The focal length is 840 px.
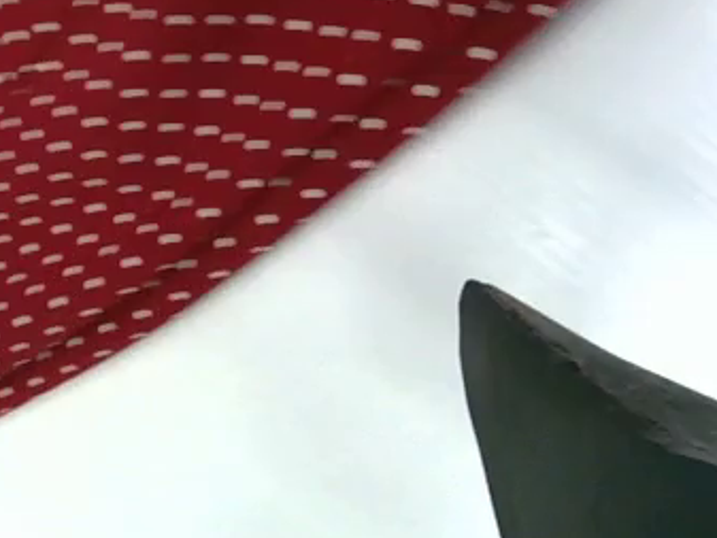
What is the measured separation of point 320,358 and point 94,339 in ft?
0.291

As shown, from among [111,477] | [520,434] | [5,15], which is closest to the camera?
[520,434]

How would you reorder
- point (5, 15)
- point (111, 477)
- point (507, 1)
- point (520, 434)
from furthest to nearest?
point (111, 477), point (5, 15), point (507, 1), point (520, 434)

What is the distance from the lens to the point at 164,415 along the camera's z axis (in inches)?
12.53

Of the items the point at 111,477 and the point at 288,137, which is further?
the point at 111,477

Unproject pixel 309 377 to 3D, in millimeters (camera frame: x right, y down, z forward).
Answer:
(-17, 36, 287)

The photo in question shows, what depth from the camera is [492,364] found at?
0.133 m

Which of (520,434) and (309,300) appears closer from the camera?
(520,434)

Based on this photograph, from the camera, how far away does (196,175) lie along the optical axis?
0.269m

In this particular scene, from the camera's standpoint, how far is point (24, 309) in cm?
30.8

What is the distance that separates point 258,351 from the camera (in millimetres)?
291

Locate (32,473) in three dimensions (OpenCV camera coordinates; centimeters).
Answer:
(-14.2, 9.0, 36.0)

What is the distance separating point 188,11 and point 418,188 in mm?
87

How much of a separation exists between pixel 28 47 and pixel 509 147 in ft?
0.527

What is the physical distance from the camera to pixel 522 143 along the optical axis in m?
0.232

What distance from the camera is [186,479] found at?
1.070ft

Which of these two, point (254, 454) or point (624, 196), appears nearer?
point (624, 196)

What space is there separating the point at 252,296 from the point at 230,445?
0.063 m

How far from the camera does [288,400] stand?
0.294 meters

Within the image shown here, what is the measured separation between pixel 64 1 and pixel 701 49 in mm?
186

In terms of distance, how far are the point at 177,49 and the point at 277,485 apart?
0.159m

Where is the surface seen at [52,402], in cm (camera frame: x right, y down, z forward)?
(-12.6, 5.6, 33.9)

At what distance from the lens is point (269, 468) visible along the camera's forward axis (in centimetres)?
30.8
